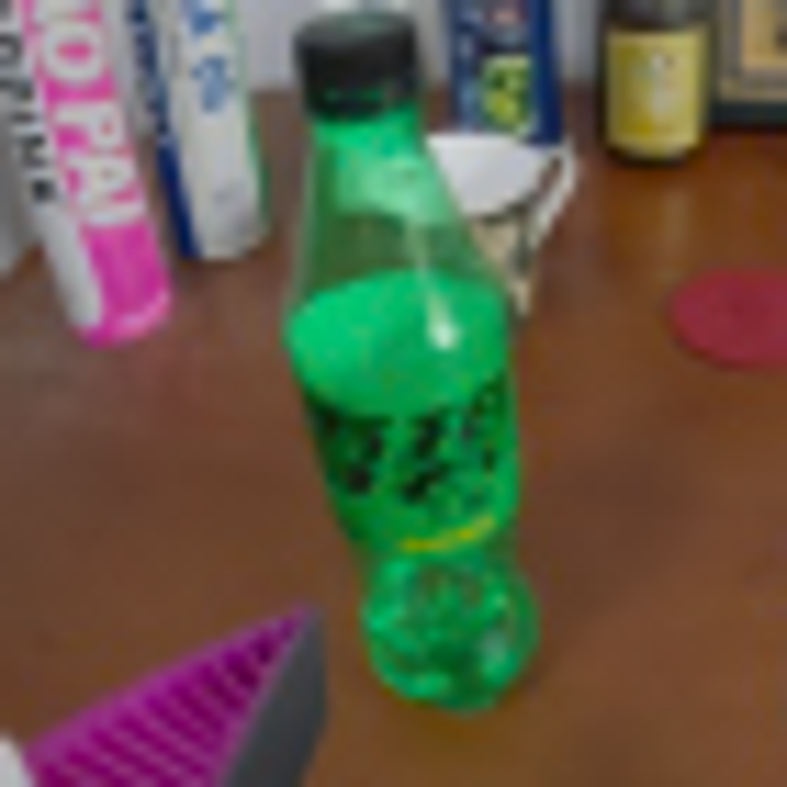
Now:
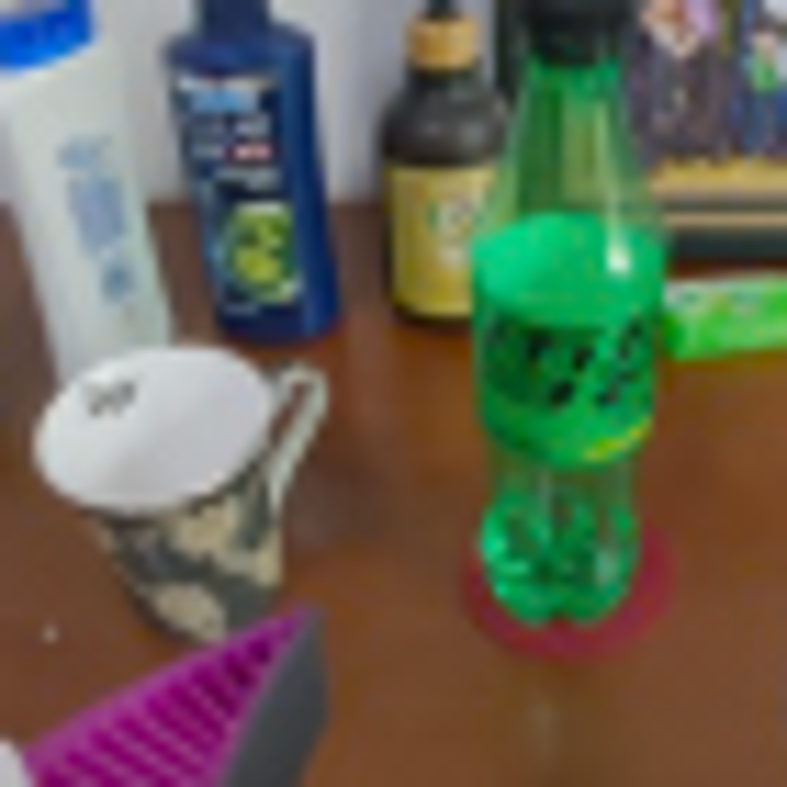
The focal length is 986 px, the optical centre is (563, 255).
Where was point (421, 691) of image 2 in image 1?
[641, 386]
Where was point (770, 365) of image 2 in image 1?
out of view
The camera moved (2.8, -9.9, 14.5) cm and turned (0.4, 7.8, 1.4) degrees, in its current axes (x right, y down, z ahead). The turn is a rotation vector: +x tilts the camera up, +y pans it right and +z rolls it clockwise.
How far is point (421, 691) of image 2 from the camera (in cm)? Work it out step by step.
Match in image 1: (641, 386)
Lens distortion: too large to triangulate
Depth by eye ≈ 35.2 cm
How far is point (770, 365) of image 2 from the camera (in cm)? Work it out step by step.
Match in image 1: out of view, so can't triangulate
Depth by eye ≈ 53.3 cm
